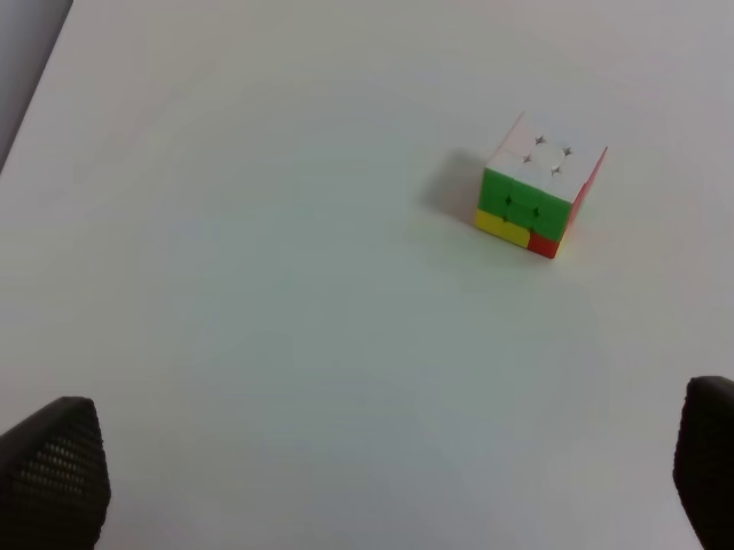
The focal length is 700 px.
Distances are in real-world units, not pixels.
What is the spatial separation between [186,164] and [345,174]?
108 mm

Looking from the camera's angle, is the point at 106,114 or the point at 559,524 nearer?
the point at 559,524

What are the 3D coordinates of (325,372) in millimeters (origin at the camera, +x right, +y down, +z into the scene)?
(-25, 54, 390)

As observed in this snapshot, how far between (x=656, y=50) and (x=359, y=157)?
0.247m

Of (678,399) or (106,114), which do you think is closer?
(678,399)

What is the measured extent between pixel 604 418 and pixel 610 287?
85 millimetres

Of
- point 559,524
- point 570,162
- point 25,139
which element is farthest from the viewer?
point 25,139

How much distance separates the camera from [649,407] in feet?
1.239

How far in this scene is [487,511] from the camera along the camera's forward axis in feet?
1.144

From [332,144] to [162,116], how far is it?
0.123m

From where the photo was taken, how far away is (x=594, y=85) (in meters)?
0.514

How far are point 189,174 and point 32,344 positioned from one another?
14.5 cm

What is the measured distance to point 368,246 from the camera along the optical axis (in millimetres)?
436

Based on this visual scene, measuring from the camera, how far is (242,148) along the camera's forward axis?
0.481 meters

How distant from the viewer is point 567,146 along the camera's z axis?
1.345ft

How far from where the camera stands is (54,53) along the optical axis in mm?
533

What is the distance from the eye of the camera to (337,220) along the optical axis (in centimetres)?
44.8

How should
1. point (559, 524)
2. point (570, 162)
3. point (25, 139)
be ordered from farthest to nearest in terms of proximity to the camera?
point (25, 139)
point (570, 162)
point (559, 524)

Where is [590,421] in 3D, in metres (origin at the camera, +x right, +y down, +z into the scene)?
(0.116, 0.077, 0.373)

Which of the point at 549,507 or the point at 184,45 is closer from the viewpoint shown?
the point at 549,507

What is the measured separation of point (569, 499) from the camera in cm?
35.1

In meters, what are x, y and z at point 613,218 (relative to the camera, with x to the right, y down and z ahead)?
(0.154, -0.037, 0.448)

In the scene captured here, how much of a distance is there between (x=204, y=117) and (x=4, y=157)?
0.153 m
